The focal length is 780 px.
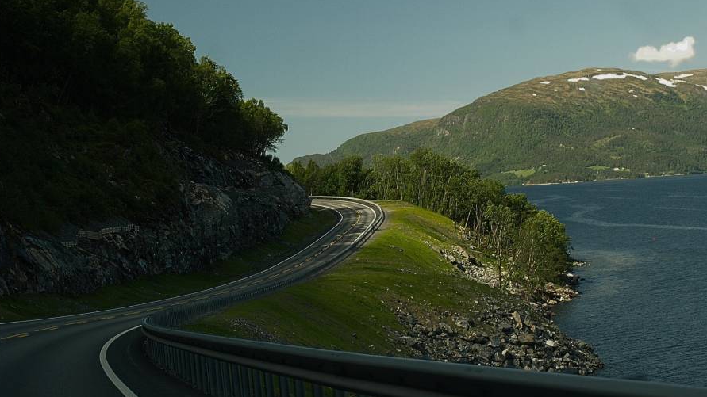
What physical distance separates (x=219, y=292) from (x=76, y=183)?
14477mm

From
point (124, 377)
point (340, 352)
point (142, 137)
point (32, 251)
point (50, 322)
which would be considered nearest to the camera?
point (340, 352)

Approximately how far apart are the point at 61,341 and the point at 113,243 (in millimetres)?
32781

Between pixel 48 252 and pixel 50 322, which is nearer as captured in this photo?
pixel 50 322

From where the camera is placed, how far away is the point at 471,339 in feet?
190

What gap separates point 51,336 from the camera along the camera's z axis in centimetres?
2842

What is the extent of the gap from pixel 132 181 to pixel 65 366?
50710 millimetres

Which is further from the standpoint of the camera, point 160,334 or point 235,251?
point 235,251

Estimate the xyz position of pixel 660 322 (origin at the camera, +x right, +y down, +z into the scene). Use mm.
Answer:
(25985, 10479, 65348)

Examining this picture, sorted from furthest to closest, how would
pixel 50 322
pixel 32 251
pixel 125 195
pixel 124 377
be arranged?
pixel 125 195, pixel 32 251, pixel 50 322, pixel 124 377

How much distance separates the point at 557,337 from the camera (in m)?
62.1

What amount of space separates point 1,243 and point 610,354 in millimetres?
41911

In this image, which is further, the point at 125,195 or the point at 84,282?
the point at 125,195

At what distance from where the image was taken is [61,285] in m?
49.3

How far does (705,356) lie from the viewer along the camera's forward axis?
2092 inches

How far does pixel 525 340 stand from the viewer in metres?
60.1

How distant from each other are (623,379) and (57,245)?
5200cm

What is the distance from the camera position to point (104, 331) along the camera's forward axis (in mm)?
29912

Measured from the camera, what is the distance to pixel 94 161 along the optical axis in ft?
220

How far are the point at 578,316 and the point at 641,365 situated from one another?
22.4 meters

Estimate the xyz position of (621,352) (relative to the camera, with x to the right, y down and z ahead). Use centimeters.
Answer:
(1992, 1143, 5742)

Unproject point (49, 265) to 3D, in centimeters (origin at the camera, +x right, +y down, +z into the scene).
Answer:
(-1892, 416, 4917)

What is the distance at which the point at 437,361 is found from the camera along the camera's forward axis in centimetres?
591
